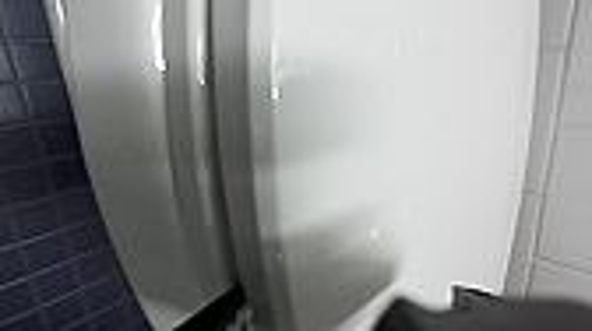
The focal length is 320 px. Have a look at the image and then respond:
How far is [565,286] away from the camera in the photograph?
34.7 cm

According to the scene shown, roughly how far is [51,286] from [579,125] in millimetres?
700

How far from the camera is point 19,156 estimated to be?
0.43m

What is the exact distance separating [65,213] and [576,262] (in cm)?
66.3

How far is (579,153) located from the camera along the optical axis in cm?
31.6

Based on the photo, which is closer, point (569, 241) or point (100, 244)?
point (569, 241)

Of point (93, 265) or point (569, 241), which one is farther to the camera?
point (93, 265)

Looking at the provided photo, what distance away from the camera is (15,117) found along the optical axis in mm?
424

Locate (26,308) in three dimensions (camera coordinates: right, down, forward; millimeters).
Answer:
(-382, 193, 453)

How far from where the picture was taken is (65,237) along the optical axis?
1.569 ft

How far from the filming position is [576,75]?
302mm

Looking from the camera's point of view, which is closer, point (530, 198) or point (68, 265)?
point (530, 198)

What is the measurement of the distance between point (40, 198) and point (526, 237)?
0.64m

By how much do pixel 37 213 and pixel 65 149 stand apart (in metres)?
0.10

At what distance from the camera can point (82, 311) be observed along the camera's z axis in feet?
1.66

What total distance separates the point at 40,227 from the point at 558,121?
66.2 centimetres

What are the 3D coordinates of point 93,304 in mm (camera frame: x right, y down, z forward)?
(-326, 215, 517)

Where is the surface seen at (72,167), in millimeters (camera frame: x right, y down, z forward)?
(-332, -10, 475)

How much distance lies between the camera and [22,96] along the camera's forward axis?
428 millimetres

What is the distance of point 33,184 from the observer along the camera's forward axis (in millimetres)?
444

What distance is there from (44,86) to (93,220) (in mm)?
209
